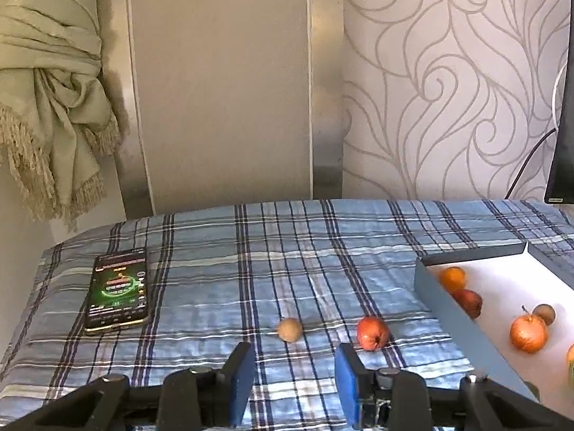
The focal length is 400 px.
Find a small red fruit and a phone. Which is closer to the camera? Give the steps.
Small red fruit: at (372, 332), depth ≈ 35.8 cm
Phone: at (117, 291), depth ≈ 44.3 cm
Depths: 35.8 < 44.3
Closer: small red fruit
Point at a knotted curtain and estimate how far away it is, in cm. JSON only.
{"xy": [42, 77], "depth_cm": 44.4}
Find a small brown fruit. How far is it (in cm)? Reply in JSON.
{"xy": [289, 329], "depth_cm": 37.5}
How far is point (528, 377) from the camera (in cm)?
31.1
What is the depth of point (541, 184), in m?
0.799
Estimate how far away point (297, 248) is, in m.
0.536
